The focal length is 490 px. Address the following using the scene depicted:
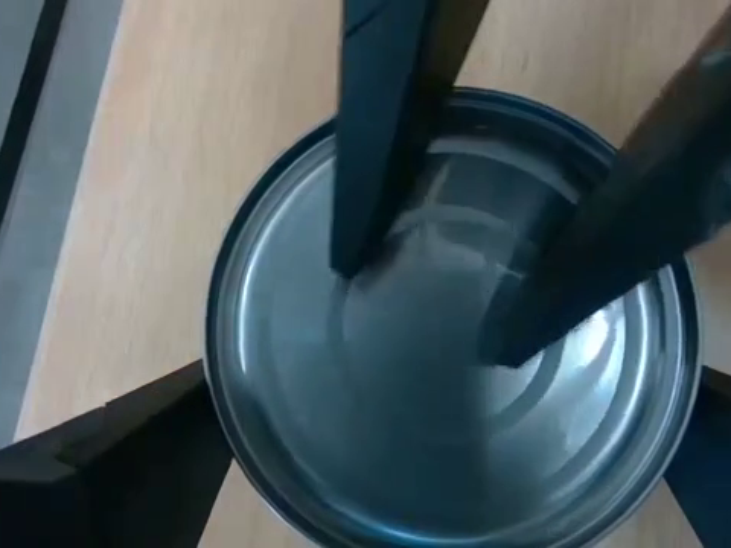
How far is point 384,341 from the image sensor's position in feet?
0.26

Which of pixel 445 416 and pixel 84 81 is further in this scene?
pixel 84 81

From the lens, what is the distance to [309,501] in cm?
7.7

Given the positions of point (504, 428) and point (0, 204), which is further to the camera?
point (0, 204)

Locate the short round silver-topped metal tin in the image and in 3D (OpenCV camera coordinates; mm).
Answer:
(453, 320), at (14, 7, 79)

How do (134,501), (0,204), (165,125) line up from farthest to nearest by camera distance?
(0,204) → (165,125) → (134,501)

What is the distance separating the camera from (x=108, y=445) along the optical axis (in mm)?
65

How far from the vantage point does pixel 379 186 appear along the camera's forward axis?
0.07 m

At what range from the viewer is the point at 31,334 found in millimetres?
1281

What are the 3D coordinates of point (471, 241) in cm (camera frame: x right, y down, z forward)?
(1.7, -0.5, 8.0)

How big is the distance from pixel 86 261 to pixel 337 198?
9.0 cm

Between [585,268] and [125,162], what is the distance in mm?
120

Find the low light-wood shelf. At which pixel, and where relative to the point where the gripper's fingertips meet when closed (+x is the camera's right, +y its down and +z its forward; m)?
[133,183], offset (-0.077, -0.044, 0.023)

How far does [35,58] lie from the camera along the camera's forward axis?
4.589 feet

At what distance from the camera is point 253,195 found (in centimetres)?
8.5

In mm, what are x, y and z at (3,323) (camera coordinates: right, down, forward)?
(-918, 126, 1301)

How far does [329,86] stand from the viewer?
13.0 centimetres

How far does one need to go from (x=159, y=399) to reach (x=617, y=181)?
75 mm

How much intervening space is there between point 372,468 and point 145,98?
115mm
